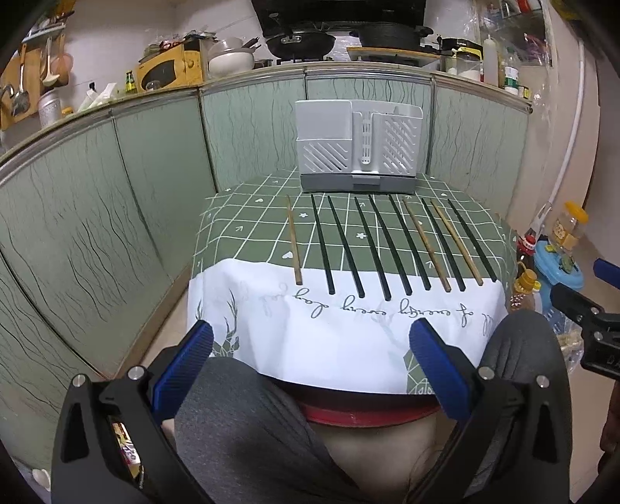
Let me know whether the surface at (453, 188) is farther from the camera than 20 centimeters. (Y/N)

Y

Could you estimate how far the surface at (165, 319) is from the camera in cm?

76.1 centimeters

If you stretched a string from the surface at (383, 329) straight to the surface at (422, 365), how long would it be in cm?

12.8 centimeters

